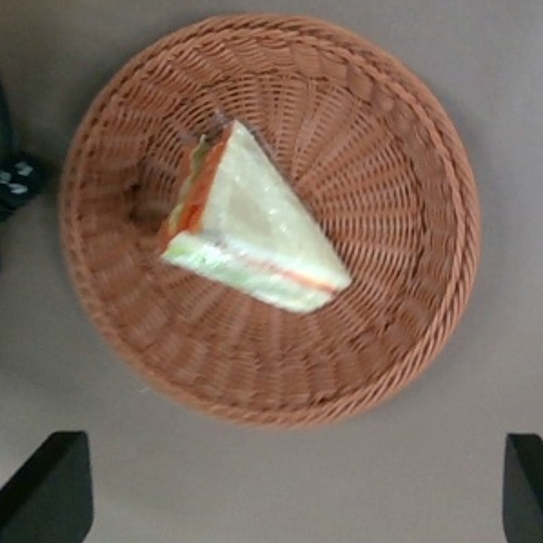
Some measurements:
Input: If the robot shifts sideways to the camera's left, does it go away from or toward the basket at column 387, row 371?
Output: Away from
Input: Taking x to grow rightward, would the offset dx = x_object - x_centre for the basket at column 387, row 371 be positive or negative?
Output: Positive
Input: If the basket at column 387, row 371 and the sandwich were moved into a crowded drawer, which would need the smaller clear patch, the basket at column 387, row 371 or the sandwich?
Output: The sandwich
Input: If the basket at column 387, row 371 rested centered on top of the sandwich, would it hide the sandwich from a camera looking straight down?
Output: Yes
